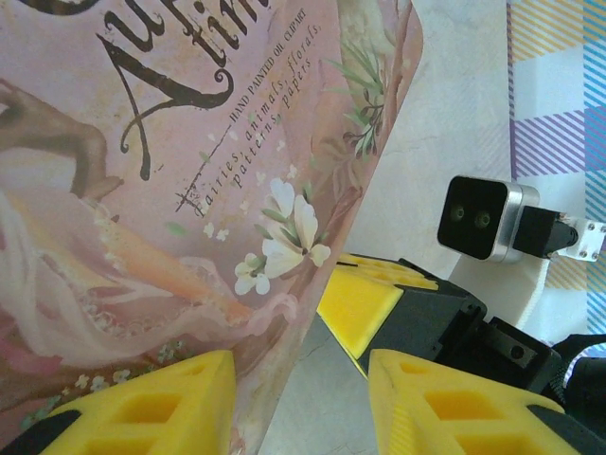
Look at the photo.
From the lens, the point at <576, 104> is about 52.5 centimeters away.
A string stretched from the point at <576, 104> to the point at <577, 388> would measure 49.5 centimeters.
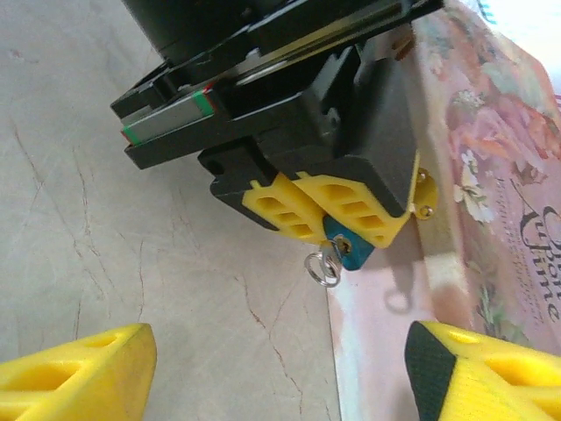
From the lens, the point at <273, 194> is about 11.1 centimeters away.
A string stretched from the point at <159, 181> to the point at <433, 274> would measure 13.1 centimeters.
